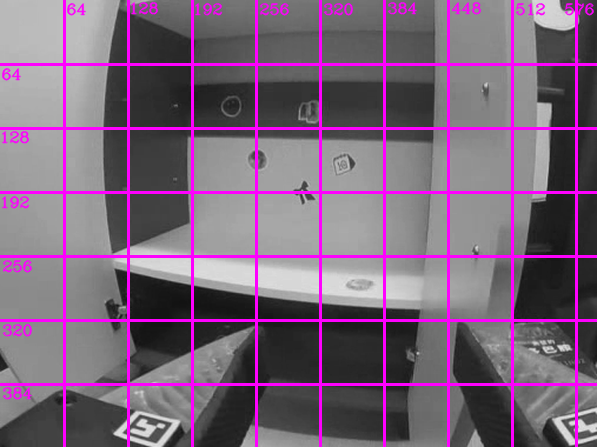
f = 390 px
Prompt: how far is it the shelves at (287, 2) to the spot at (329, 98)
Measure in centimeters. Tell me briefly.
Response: That's roughly 22.9 centimetres.

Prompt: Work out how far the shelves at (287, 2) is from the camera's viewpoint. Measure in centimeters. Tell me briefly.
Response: Maybe 43.7 centimetres.

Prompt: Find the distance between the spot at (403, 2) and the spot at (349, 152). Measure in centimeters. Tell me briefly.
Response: It's about 31.4 centimetres.

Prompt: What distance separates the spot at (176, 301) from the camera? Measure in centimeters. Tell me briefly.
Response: Roughly 72.9 centimetres from the viewpoint.

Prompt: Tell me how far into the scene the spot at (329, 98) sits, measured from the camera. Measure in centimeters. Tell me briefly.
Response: It's 63.3 centimetres away.

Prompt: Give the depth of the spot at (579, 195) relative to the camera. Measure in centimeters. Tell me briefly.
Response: Looks like 79.9 centimetres.

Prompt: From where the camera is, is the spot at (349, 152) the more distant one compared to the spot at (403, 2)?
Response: yep

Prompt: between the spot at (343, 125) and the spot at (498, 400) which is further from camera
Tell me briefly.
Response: My answer is the spot at (343, 125).

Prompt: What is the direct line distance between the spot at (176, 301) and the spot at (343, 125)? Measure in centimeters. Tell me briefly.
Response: Around 50.8 centimetres.

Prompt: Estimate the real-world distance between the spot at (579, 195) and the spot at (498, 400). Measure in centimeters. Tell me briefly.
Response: Looks like 99.3 centimetres.

